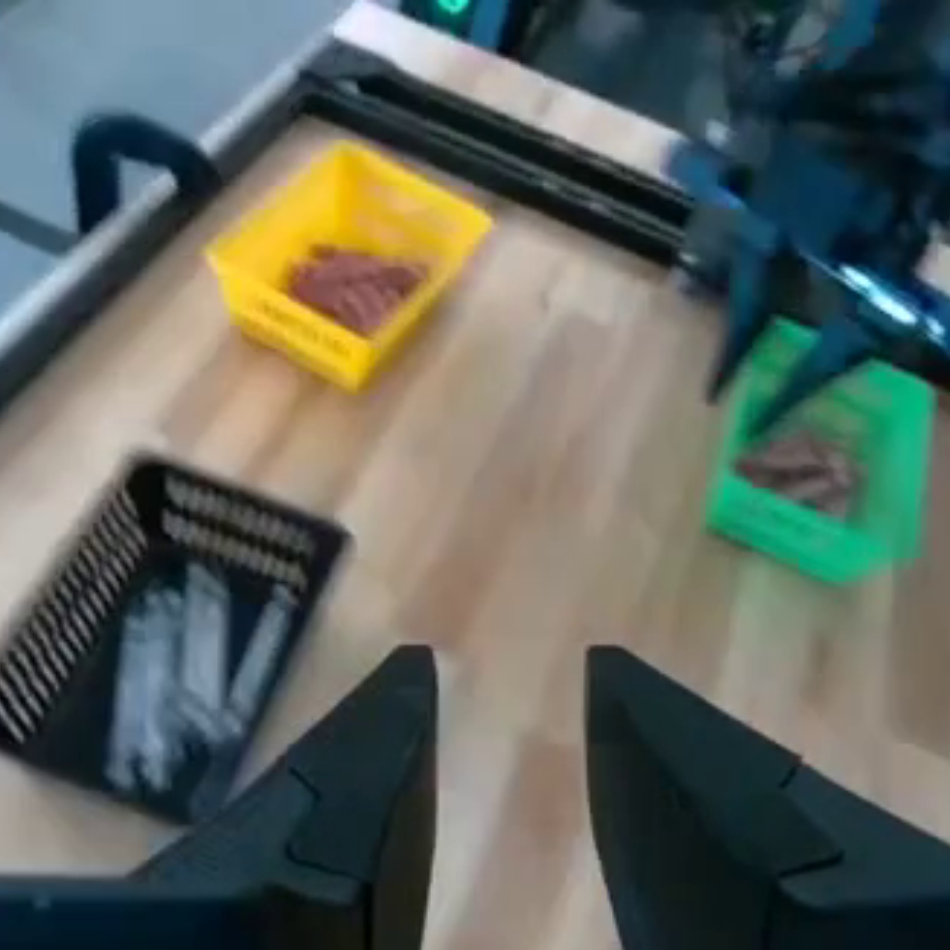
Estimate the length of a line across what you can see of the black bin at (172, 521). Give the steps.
Physical size ≈ 14.7 cm
Opposite edges: (79, 782), (222, 484)
Apparent size = √((222 - 79)² + (782 - 484)²) = 331 px
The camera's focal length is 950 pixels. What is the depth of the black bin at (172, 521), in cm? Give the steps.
Distance from the camera = focal length · physical size / apparent size = 950 · 14.7 / 331 = 42.2 cm
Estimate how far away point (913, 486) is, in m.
0.536
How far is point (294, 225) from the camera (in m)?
0.592
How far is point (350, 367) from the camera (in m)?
0.538
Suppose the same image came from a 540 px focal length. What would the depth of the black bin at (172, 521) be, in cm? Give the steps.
Distance from the camera = focal length · physical size / apparent size = 540 · 14.7 / 331 = 24.0 cm
